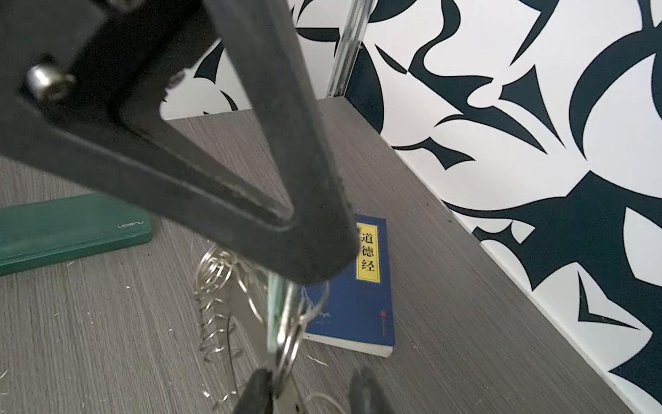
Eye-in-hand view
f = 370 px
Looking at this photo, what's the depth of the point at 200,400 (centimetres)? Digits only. 35.9
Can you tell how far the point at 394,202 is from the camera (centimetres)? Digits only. 61.8
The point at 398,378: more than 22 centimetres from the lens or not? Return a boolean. true
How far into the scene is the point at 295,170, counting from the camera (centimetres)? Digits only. 7.1
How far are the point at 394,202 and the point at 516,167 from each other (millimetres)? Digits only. 191
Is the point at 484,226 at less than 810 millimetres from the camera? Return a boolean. true
